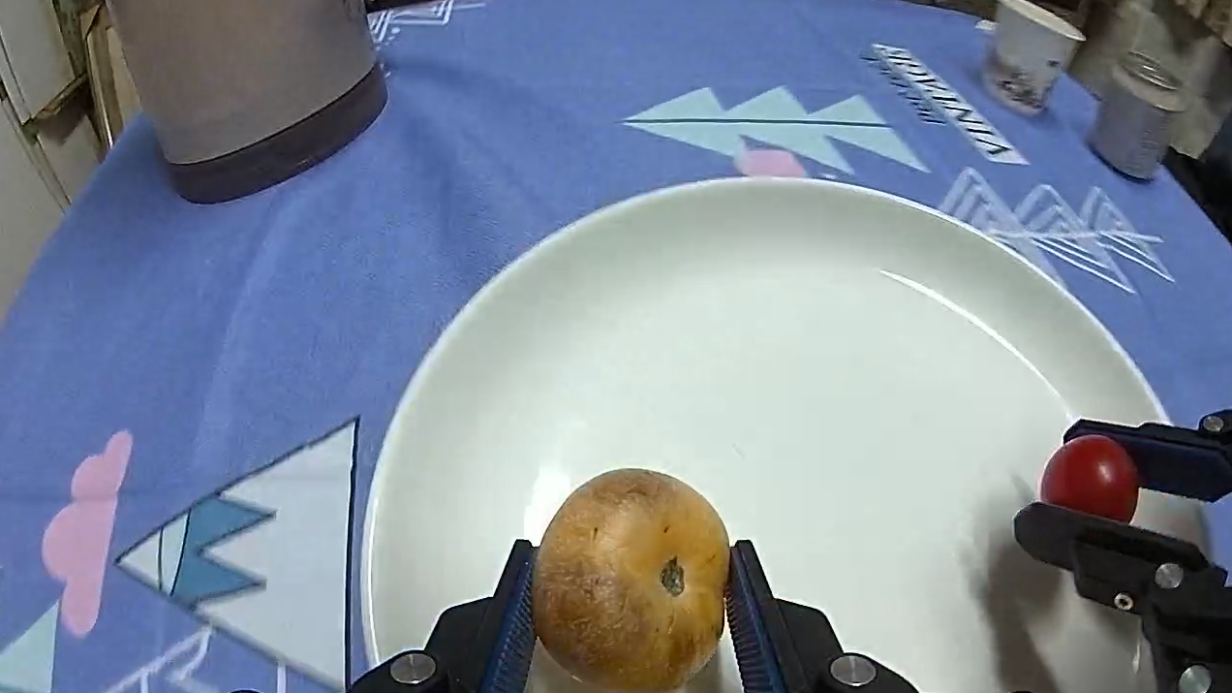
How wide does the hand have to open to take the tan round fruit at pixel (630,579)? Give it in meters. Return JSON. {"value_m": 0.035}
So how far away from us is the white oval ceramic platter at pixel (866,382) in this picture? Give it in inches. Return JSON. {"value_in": 7.5}
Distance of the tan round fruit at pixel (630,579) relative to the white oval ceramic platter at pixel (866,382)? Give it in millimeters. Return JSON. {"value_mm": 125}
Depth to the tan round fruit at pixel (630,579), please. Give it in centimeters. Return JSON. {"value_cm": 10.1}
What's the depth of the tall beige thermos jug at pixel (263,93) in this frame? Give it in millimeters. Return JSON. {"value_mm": 239}
